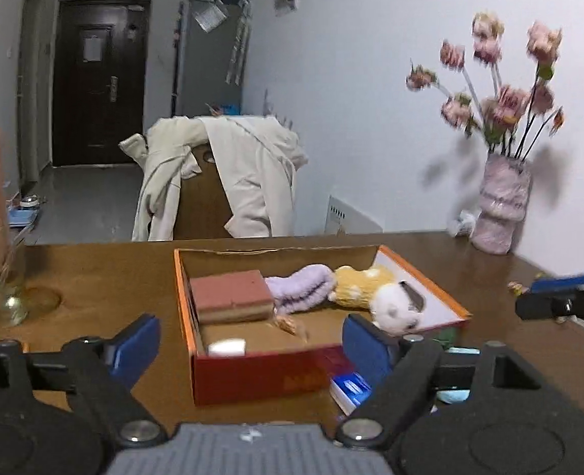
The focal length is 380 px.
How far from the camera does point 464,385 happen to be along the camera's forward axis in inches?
3.60

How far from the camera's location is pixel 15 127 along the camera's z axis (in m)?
2.591

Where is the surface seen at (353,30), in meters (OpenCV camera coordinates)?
(0.293, -0.907, 1.492)

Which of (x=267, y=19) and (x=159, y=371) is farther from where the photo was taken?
(x=267, y=19)

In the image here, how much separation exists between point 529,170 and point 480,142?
235 mm

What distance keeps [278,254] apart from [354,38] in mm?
1335

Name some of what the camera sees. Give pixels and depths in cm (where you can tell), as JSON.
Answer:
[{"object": "flower vase", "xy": [499, 213], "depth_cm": 80.8}, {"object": "orange-edged cardboard box", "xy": [254, 375], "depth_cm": 33.5}, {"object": "purple fluffy cloth", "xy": [299, 288], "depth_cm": 50.7}, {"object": "pink sponge", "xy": [231, 294], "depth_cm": 47.6}, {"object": "clear packet", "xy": [286, 324]}, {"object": "glass", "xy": [10, 288]}]

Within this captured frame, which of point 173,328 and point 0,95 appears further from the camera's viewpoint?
point 0,95

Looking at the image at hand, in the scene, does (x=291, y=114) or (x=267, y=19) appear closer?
(x=291, y=114)

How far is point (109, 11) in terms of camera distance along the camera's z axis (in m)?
3.566

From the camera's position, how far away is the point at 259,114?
8.663ft

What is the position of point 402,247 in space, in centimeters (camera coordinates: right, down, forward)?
(24.6, 2.3, 81.9)

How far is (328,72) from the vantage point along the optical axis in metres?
1.726

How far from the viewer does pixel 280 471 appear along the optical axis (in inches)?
2.00

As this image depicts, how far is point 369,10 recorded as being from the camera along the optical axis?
4.480 ft

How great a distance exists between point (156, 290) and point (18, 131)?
343.2 centimetres

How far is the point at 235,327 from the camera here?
466mm

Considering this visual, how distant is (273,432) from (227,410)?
12.30 inches
